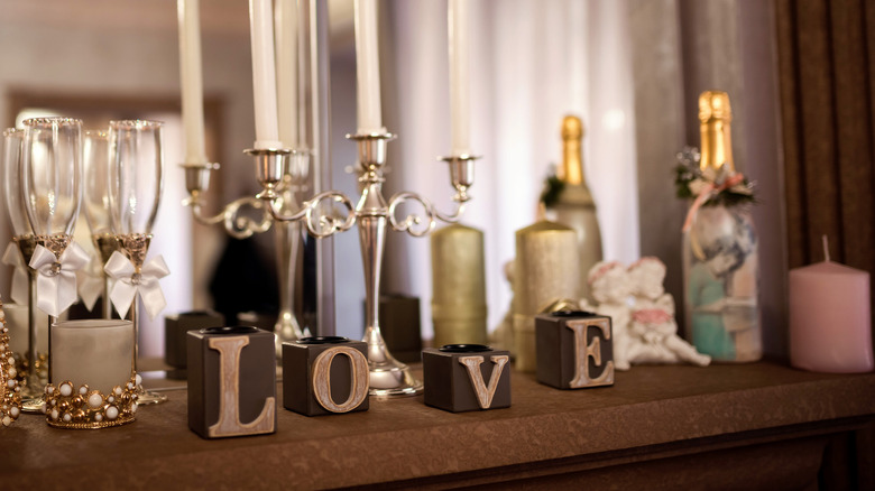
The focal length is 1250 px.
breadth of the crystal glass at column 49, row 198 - 0.05 m
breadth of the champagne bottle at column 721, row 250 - 0.08 m
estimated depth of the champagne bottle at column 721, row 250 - 1.38 m
